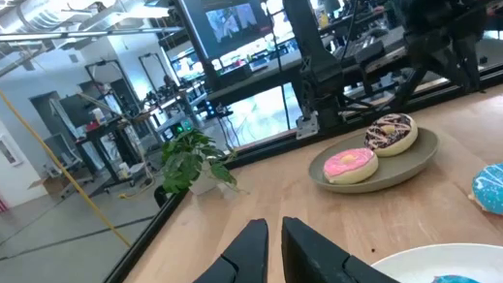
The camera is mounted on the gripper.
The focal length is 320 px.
What is the depth of the grey plate at pixel column 389, row 177 relative to the leafy plant at pixel column 191, row 149, as seen from the camera: closer or farther?
closer
To place the leafy plant at pixel column 191, row 149 at the grey plate at pixel column 389, row 177, which direction across the image would it travel, left or right?
right
Is the leafy plant at pixel column 191, row 149 to the left or right of the pink donut at pixel column 352, row 161 in the image?
left
Would the pink donut at pixel column 352, row 161 turn out too wide for fingers spreading to 11cm? (Y/N)
N
